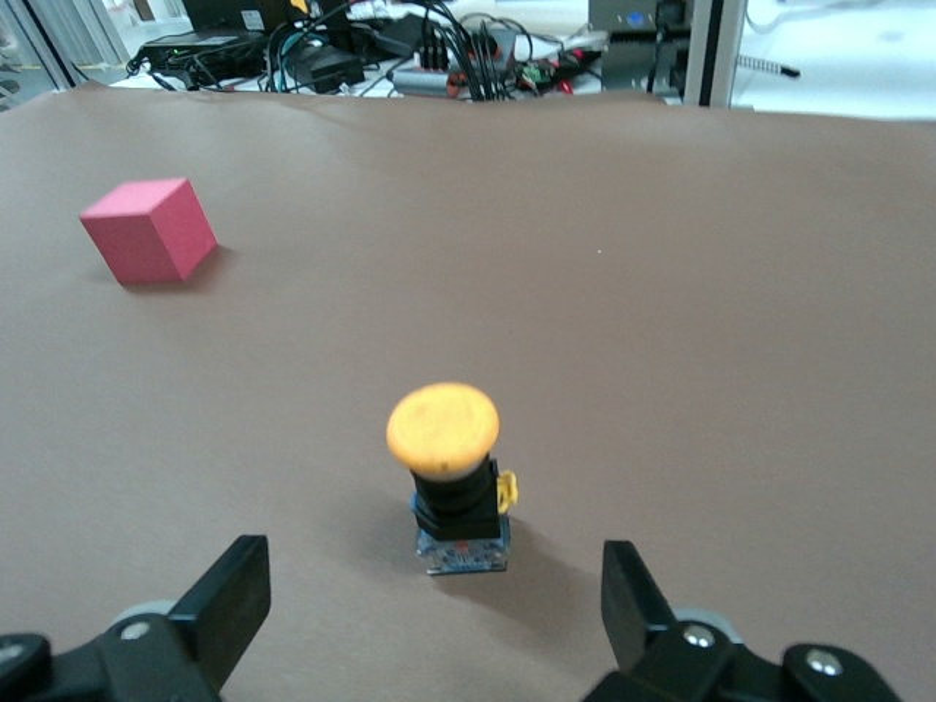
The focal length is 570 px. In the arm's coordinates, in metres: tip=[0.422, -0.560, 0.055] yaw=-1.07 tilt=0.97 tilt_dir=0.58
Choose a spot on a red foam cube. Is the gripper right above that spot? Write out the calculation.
Red foam cube: at (151, 233)
Going straight down, the gripper lands at: (465, 658)
Offset right in the picture ≈ -0.227 m
Offset up in the picture ≈ 0.289 m
Picture right, in the arm's axes = (cos(yaw), sin(yaw)) = (cos(-1.07), sin(-1.07)) = (0.480, -0.877)
Picture up, in the arm's axes = (-sin(yaw), cos(yaw)) = (0.877, 0.480)
Move = offset right × picture right + offset up × picture up = -0.227 × (0.480, -0.877) + 0.289 × (0.877, 0.480) = (0.144, 0.338) m
Target = tip + move = (0.422, -0.560) + (0.144, 0.338) = (0.566, -0.222) m
Distance to move = √(0.144² + 0.338²) = 0.367 m
Lined up (within 0.02 m)? 0.367 ≥ 0.02, so no
